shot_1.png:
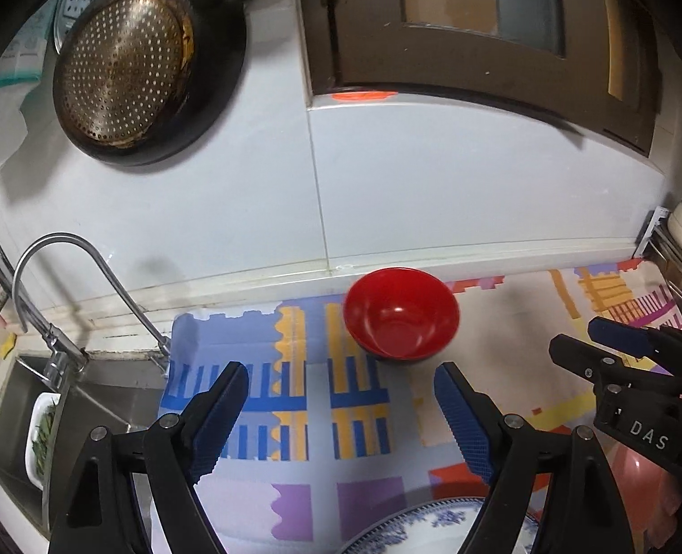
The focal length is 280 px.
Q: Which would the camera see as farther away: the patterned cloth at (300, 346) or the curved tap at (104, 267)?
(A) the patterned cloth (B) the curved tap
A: A
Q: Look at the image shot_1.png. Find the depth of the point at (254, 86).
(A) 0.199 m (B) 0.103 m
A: A
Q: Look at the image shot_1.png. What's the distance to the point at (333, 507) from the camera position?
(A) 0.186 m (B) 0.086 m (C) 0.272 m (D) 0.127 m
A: A
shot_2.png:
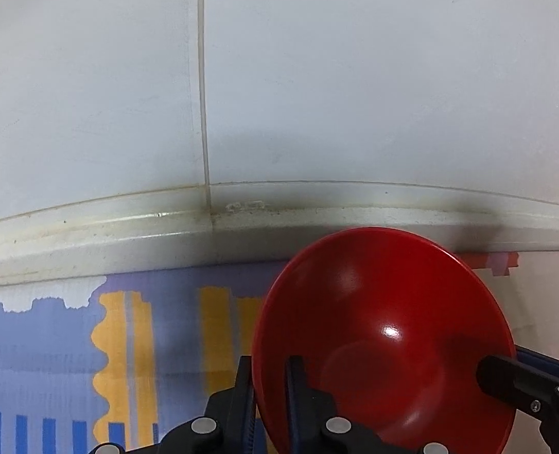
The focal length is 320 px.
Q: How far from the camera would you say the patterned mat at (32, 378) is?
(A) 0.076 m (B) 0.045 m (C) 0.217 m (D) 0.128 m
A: D
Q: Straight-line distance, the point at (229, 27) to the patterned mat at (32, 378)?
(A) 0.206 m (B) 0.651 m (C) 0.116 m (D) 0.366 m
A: A
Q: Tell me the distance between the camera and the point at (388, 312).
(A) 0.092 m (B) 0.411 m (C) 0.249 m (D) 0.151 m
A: D
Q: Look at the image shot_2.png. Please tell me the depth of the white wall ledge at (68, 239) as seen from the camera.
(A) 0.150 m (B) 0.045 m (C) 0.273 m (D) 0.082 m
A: A
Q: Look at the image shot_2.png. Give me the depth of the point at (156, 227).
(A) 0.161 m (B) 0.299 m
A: A
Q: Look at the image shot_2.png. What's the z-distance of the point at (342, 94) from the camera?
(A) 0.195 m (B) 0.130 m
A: B
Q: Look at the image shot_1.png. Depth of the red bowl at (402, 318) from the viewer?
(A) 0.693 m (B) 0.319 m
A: B
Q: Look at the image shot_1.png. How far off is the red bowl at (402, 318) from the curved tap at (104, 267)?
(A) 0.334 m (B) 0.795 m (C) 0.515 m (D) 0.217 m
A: A
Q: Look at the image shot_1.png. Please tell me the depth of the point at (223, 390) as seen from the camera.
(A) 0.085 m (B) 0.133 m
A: A
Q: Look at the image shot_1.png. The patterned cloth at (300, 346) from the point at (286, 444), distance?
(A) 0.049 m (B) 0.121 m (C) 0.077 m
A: B
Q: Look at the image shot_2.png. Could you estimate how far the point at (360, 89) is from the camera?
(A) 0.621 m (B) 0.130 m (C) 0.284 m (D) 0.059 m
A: B
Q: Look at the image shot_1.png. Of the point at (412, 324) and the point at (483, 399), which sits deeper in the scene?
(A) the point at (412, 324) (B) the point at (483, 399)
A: A
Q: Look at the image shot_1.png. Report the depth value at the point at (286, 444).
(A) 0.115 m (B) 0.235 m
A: B
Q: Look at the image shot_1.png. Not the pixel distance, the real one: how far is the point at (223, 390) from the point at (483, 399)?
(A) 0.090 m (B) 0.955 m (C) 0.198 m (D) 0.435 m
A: A
